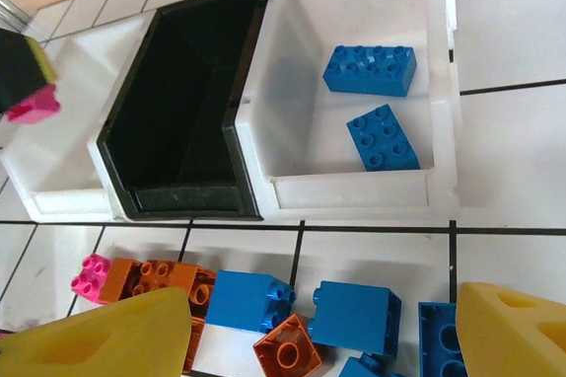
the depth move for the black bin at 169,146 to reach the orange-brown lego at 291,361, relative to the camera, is closer
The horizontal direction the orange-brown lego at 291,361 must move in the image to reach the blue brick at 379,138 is right.
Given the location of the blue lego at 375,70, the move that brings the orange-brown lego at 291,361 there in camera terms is 2.2 in right, 6.9 in up and 2.6 in forward.
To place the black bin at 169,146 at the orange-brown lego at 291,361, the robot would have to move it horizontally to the right in the image.
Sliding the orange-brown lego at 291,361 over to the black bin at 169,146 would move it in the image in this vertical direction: up.
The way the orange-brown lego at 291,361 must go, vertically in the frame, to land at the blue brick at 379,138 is up.
